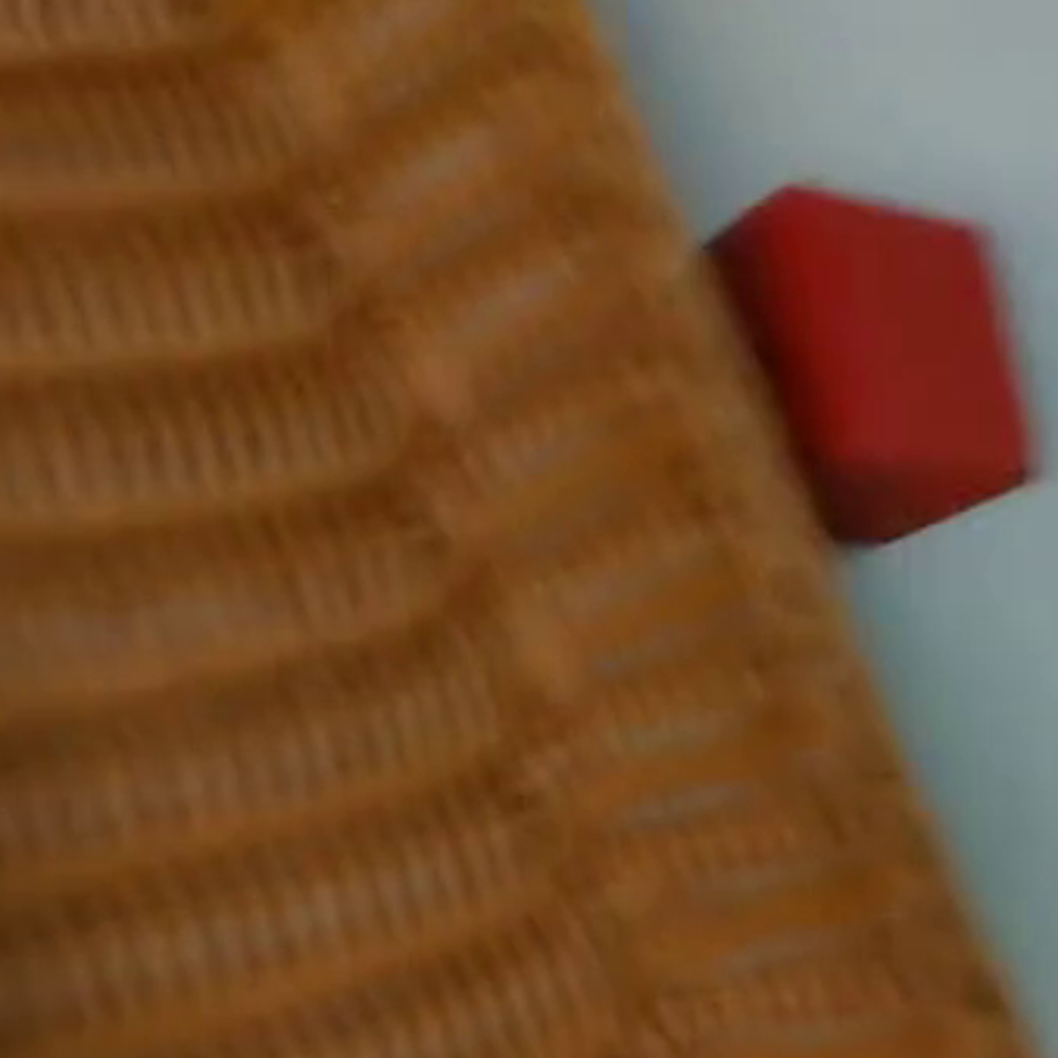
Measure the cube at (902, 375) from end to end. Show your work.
Real size ~ 6.4 cm
Opposite edges: (824, 190), (959, 509)
Size in the image = sqrt((959 - 824)**2 + (509 - 190)**2) = 346 px
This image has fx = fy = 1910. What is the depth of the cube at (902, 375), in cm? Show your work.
Depth = focal length * real size / size in the image = 1910 * 6.4 / 346 = 35.3 cm
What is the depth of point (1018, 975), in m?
0.390
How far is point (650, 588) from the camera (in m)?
0.317
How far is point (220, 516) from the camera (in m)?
0.310
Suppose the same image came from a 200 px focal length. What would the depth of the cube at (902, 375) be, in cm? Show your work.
Depth = focal length * real size / size in the image = 200 * 6.4 / 346 = 3.7 cm
